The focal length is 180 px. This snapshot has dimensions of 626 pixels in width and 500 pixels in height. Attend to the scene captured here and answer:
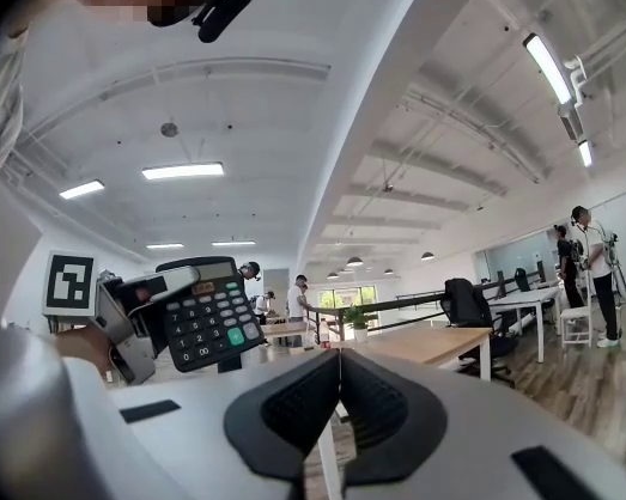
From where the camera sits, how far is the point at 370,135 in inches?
44.34

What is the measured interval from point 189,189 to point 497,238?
8.721 m

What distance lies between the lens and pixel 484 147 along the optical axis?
8.164ft

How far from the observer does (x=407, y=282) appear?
24.682 ft

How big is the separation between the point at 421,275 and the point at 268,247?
642.6cm

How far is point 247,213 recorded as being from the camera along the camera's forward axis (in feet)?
16.865

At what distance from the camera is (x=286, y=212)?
520.5 cm

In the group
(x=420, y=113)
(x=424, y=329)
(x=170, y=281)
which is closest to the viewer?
(x=170, y=281)

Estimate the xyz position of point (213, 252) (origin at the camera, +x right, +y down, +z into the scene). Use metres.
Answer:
(-3.388, 0.071, 5.932)

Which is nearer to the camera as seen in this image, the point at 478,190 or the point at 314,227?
the point at 314,227

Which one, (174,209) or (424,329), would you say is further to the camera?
(174,209)

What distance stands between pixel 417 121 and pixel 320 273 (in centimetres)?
600.4

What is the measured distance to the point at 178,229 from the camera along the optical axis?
18.206 feet

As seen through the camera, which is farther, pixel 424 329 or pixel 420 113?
pixel 420 113

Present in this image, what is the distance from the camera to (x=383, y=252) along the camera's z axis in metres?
7.535

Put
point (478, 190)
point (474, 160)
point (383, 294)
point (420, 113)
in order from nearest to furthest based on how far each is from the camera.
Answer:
1. point (420, 113)
2. point (474, 160)
3. point (478, 190)
4. point (383, 294)

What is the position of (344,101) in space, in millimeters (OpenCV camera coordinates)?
(208, -1179, 1207)

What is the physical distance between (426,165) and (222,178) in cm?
430.6

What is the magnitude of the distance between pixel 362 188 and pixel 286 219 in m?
2.445

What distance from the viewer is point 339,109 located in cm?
133.0

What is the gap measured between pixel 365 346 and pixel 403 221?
19.933ft

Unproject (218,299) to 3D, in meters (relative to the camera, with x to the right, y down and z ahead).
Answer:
(-0.129, 0.065, 0.232)

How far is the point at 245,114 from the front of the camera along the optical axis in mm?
2301
